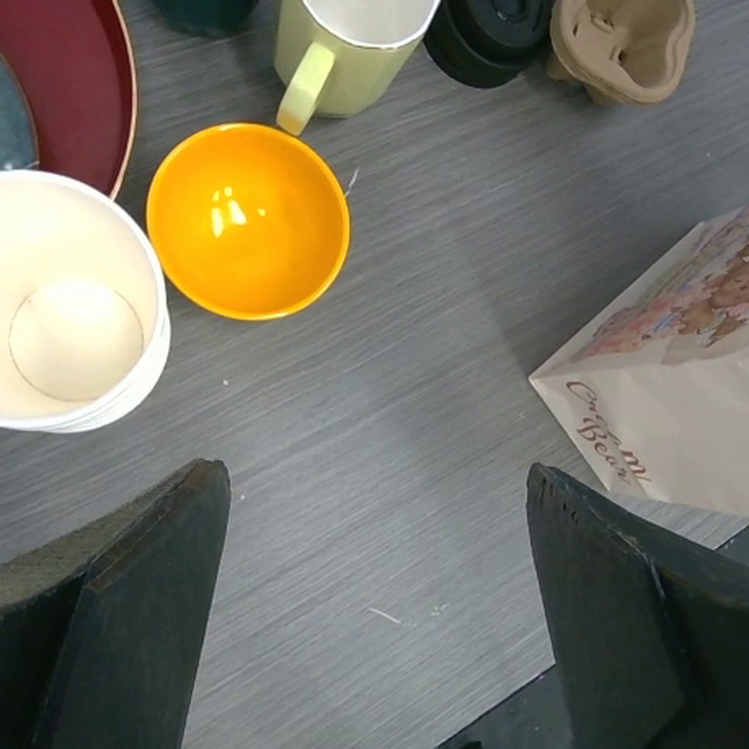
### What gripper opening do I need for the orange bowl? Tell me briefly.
0.111 m

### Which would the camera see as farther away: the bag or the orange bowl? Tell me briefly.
It would be the orange bowl.

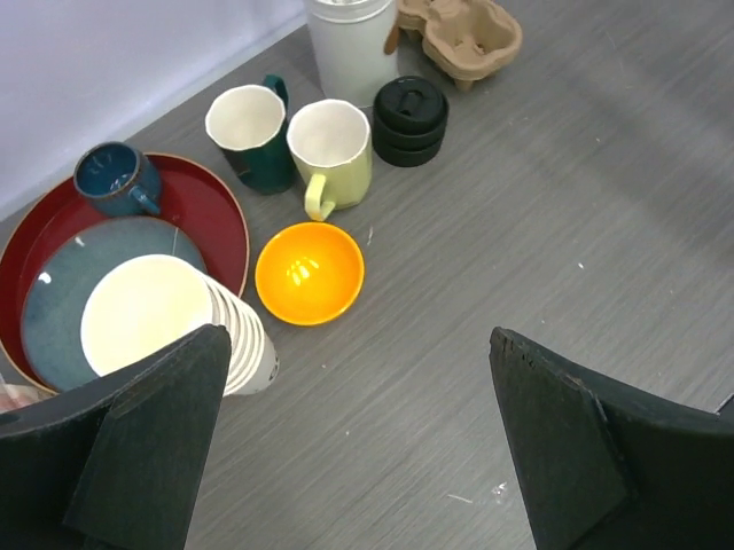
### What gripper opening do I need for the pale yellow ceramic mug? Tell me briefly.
0.075 m

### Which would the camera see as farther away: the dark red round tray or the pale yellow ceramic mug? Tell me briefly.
It would be the dark red round tray.

